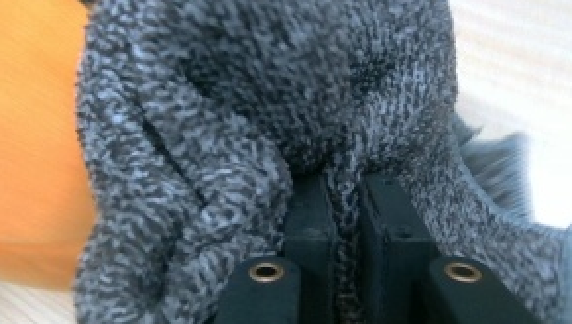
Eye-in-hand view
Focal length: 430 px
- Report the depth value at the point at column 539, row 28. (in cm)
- 20.5 cm
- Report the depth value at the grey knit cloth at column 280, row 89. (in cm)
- 8.8 cm
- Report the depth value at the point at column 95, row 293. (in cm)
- 8.2 cm
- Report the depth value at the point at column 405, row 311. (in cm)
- 7.6 cm
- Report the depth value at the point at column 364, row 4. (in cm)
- 9.5 cm
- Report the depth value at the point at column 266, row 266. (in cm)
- 7.0 cm
